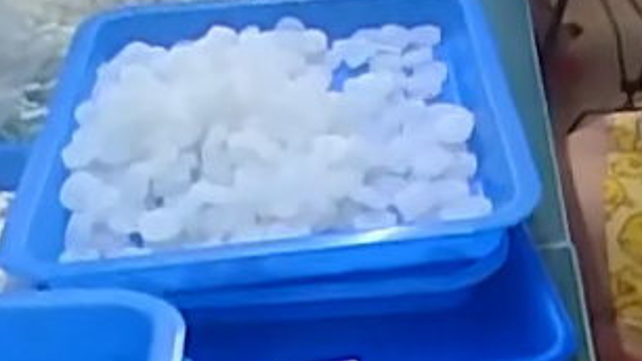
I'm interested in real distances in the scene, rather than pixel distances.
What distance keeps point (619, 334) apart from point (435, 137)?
563mm

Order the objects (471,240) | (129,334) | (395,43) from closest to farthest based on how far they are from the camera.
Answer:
(129,334)
(471,240)
(395,43)

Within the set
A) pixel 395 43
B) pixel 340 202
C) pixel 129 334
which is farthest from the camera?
pixel 395 43

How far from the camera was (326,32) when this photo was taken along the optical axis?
836mm

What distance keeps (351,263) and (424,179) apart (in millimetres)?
87

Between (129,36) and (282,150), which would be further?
(129,36)

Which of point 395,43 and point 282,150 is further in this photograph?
point 395,43

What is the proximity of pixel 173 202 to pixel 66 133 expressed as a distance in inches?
3.63

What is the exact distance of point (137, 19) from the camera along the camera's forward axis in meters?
0.843

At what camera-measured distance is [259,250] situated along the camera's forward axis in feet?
1.975

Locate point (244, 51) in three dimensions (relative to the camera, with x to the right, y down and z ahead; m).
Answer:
(-0.046, -0.078, 0.780)

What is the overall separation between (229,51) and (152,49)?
67 mm

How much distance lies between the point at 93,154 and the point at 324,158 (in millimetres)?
123

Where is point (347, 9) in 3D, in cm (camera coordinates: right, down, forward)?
(1.8, -11.5, 86.6)

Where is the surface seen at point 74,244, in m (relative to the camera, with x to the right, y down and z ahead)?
(-0.123, 0.032, 0.656)

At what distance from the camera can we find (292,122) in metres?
0.720

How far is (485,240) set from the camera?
600 millimetres

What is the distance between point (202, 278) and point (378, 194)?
112 mm

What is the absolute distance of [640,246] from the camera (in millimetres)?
1209

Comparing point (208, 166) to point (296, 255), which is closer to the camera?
point (296, 255)

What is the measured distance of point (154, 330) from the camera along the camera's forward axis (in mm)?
515

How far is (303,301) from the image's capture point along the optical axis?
0.618m

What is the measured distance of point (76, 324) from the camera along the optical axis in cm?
51.6
